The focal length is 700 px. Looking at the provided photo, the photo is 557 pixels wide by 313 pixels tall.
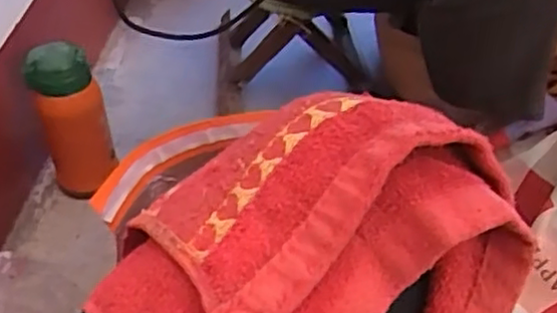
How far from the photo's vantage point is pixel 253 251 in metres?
0.293

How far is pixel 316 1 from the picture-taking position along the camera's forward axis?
0.766 metres

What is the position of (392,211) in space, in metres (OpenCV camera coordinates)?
(0.047, 0.023, 0.292)

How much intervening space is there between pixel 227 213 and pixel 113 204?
22.9 centimetres

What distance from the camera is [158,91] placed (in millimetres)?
1070

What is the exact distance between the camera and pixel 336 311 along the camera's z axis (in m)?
0.296

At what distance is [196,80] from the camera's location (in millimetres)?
1052

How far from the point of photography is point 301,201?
0.298 meters

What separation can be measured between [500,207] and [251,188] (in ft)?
0.344

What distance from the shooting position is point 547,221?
0.649 meters

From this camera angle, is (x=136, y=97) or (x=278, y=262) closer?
(x=278, y=262)

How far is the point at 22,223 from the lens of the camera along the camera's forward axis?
87.3 centimetres

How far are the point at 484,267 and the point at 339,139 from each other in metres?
0.088

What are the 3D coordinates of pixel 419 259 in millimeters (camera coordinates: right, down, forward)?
(58, 42, 291)

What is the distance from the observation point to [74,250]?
0.852 m

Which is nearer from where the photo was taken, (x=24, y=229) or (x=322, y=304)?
(x=322, y=304)

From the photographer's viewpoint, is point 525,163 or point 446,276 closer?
point 446,276

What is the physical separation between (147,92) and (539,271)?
0.644 meters

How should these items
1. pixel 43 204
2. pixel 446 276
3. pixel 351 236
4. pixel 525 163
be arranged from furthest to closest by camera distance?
pixel 43 204
pixel 525 163
pixel 446 276
pixel 351 236

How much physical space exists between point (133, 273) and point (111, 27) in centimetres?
92.2

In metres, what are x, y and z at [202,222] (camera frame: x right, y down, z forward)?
(-0.034, 0.029, 0.310)

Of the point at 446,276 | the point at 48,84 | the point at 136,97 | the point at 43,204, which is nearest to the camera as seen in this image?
the point at 446,276

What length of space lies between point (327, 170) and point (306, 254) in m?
0.037
